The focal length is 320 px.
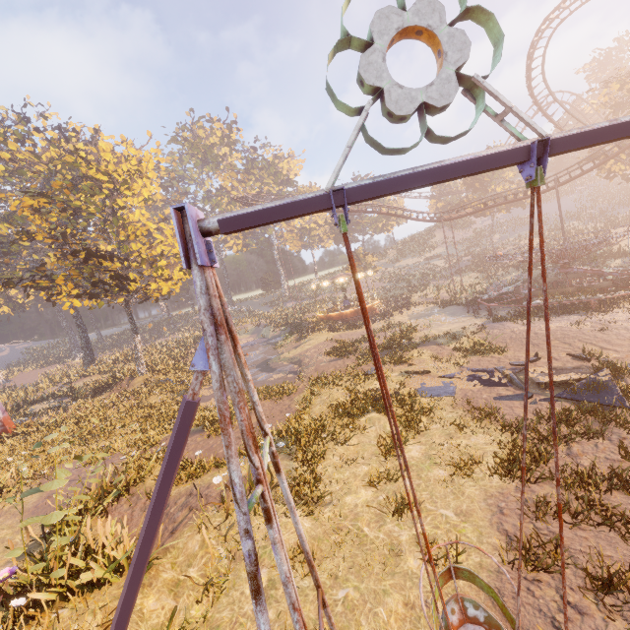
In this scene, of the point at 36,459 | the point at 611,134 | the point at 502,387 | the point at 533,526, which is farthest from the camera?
the point at 36,459

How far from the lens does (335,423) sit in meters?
10.9

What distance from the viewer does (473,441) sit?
9.14m

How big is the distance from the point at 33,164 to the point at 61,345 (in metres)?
56.2

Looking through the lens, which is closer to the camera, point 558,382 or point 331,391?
point 558,382

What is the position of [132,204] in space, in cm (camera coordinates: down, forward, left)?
(-894, 2544, 1475)

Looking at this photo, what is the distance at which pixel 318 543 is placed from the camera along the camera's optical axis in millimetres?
6742

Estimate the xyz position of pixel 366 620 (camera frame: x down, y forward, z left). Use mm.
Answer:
(5026, 5180, -850)

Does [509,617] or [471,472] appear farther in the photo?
[471,472]

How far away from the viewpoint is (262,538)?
701 cm

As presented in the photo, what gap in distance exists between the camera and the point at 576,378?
1084 cm

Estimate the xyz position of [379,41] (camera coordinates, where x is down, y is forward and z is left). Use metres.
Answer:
(-1.81, 2.08, -0.43)

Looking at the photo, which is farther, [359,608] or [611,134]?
[359,608]

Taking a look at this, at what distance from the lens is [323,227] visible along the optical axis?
75.8m

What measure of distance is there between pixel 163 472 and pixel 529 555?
6360mm

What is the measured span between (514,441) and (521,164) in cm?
888

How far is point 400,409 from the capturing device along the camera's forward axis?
1157 cm

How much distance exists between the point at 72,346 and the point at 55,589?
65740 mm

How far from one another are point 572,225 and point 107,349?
3263 inches

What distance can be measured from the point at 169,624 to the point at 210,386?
1890cm

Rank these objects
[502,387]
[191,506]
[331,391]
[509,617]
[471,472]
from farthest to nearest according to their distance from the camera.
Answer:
1. [331,391]
2. [502,387]
3. [191,506]
4. [471,472]
5. [509,617]

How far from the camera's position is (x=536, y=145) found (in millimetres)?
2146

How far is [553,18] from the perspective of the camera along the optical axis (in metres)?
27.2
